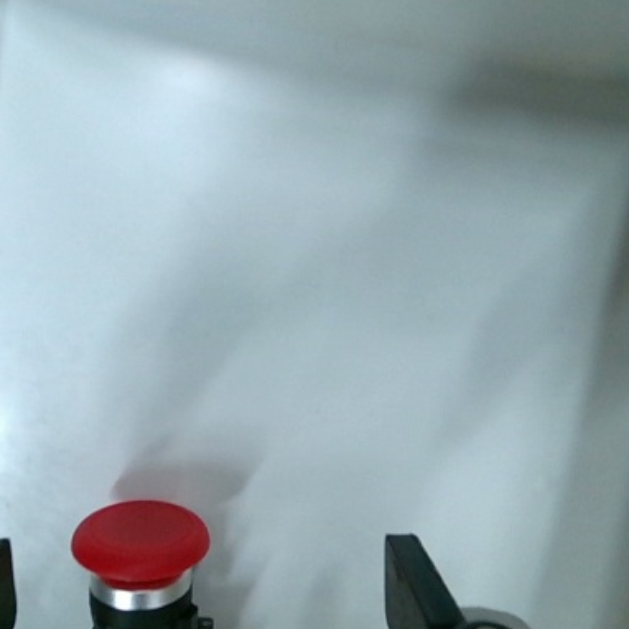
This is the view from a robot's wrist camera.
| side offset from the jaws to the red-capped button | 20 mm left. |
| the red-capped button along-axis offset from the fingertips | 24 mm. |
